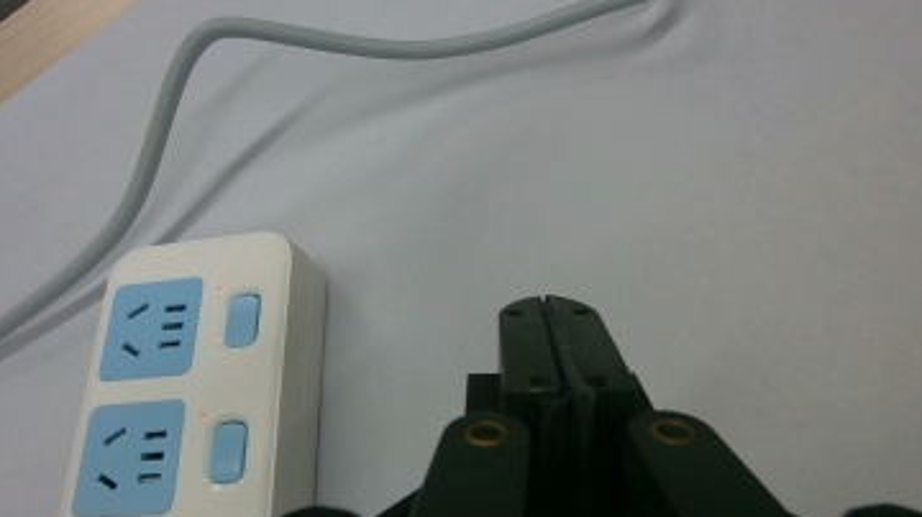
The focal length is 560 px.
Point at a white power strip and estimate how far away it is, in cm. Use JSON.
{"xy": [195, 410], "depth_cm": 17.3}
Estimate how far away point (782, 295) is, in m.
0.185
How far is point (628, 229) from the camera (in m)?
0.202
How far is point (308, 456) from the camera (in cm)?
18.3
